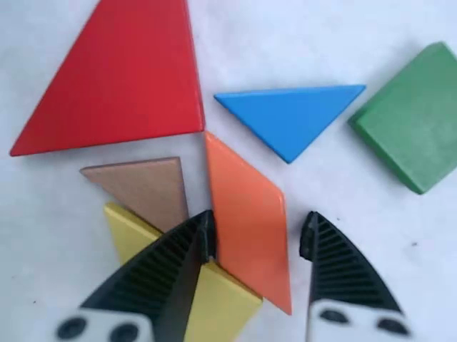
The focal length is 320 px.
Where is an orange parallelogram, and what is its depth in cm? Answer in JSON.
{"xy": [246, 199], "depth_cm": 11.8}
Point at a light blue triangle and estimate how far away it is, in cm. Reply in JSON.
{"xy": [289, 117], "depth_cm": 10.6}
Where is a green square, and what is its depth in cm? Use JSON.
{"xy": [414, 117], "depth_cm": 10.2}
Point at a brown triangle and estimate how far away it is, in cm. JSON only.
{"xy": [146, 189], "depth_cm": 11.6}
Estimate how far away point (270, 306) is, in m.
0.14
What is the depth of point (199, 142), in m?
0.12
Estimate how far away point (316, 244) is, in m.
0.10
